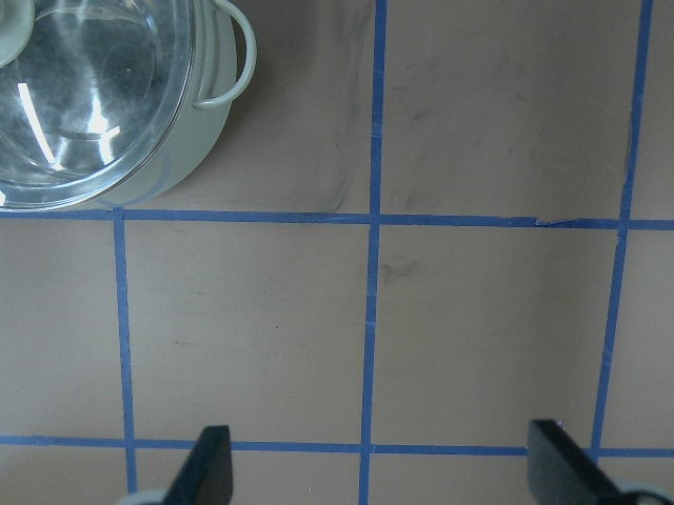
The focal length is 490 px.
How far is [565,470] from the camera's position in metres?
0.12

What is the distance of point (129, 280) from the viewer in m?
0.47

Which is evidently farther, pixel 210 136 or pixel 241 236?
pixel 241 236

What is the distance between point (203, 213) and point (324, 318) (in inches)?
6.09

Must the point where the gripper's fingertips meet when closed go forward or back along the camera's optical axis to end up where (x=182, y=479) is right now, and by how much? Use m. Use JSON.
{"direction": "back", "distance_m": 0.046}

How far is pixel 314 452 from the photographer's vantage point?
19.86 inches

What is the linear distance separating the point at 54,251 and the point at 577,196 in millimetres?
503

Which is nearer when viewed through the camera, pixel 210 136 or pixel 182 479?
pixel 182 479

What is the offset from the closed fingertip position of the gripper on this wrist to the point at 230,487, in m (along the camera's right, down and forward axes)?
(-0.044, 0.010, -0.017)

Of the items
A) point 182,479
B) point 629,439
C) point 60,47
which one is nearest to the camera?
point 182,479

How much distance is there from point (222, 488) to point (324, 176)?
350mm

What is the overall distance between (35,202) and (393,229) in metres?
0.29

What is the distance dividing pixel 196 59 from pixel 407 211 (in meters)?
0.23

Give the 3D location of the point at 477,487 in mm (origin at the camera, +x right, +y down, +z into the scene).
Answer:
(141, 251, 511)

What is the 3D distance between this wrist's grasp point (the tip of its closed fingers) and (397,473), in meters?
0.39

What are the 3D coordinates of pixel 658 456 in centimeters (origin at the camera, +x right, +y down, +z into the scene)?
(32.9, 21.6, 50.4)

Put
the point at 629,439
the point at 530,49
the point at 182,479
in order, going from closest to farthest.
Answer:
the point at 182,479, the point at 530,49, the point at 629,439

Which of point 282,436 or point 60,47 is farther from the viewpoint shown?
point 282,436

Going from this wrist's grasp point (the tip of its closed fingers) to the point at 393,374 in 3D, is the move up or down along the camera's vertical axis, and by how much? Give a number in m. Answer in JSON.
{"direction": "down", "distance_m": 0.066}

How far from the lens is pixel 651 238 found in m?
0.47

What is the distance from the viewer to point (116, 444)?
1.652ft

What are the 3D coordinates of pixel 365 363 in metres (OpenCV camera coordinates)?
(0.023, 0.115, 0.488)

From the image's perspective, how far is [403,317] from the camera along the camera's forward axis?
0.48 meters

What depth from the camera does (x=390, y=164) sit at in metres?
0.46

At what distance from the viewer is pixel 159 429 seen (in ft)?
1.64

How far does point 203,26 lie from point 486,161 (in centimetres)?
27.0

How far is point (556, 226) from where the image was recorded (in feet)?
1.52
